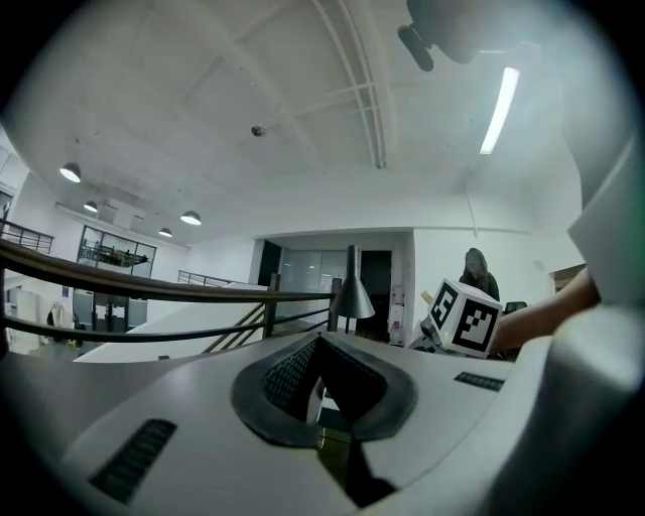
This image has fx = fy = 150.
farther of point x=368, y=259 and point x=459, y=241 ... point x=368, y=259
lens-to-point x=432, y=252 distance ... 2.1 meters
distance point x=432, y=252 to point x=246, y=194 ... 5.0 meters
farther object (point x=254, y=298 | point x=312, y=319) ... point x=312, y=319
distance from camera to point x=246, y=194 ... 4.2 meters
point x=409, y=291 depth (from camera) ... 2.6 meters
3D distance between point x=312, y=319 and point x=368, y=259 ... 2.7 meters
